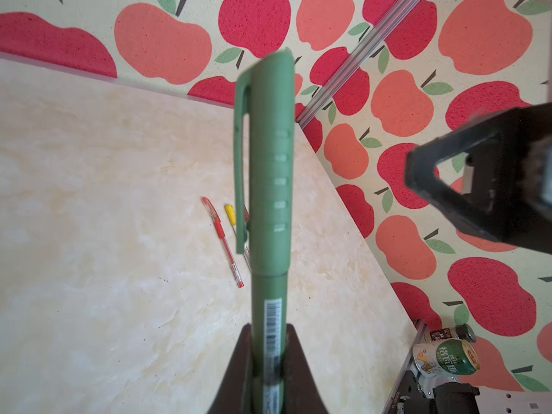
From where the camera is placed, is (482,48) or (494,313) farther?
(494,313)

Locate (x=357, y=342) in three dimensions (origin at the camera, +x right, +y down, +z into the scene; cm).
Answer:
(16.8, 26.1, 49.3)

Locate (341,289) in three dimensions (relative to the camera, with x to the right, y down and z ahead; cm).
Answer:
(15.0, 17.7, 54.3)

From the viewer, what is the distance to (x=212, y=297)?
1.130ft

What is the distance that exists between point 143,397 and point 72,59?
505mm

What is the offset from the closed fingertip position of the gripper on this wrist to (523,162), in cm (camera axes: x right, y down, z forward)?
(13.5, -7.1, 3.3)

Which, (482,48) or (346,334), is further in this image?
(482,48)

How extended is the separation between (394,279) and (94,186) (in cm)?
79.8

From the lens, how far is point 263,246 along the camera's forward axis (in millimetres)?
68

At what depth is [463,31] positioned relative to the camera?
57.9 cm

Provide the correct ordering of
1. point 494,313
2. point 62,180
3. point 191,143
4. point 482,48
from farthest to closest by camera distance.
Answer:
point 494,313 → point 482,48 → point 191,143 → point 62,180

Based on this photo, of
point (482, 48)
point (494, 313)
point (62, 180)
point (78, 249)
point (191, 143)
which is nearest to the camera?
point (78, 249)

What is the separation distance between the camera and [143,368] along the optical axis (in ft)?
0.841

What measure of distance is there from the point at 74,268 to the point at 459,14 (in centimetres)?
91.0

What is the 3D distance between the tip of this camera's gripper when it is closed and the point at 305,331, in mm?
367

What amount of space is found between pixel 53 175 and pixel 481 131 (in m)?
0.423

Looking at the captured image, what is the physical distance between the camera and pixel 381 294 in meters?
0.636

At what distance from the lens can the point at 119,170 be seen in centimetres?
34.5

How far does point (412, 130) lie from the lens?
2.209ft

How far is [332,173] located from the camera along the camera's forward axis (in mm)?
845

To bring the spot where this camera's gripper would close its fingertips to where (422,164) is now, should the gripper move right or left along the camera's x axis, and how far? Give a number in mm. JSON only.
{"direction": "right", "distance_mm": 69}

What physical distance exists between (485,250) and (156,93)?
0.847 meters

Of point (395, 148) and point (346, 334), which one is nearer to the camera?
point (346, 334)

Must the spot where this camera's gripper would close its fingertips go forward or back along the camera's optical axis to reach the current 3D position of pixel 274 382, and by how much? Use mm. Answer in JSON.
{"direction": "back", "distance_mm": 19}

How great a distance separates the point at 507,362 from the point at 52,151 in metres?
1.015

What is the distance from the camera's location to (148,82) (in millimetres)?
488

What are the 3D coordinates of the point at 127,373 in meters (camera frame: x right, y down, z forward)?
(-0.160, 0.168, 0.247)
